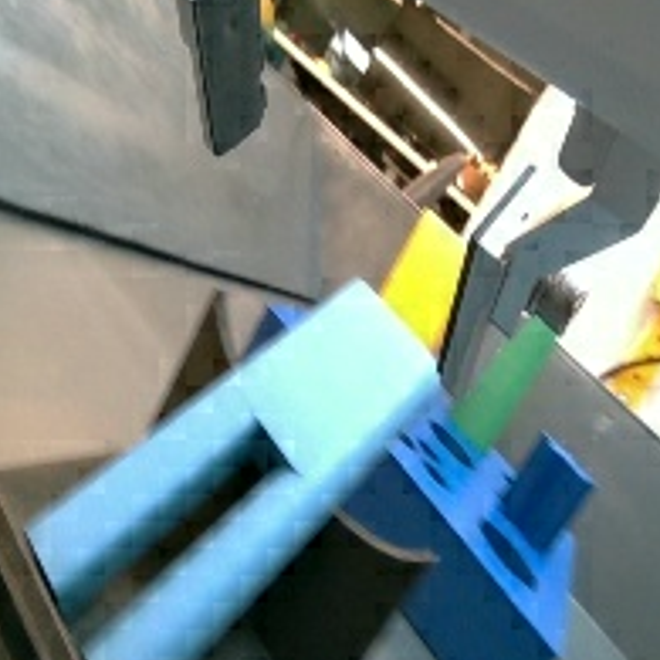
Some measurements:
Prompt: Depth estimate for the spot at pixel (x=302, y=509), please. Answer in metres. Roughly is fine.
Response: 0.18 metres from the camera.

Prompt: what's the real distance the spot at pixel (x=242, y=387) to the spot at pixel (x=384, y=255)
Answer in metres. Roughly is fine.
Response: My estimate is 0.48 metres.

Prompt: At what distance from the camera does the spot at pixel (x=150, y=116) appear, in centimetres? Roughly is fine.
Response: It's roughly 43 centimetres from the lens.

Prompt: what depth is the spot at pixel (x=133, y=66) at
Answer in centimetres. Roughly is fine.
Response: Around 42 centimetres.

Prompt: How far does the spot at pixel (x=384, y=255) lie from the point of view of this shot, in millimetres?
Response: Around 658 millimetres.

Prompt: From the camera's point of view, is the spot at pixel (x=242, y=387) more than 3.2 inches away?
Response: Yes

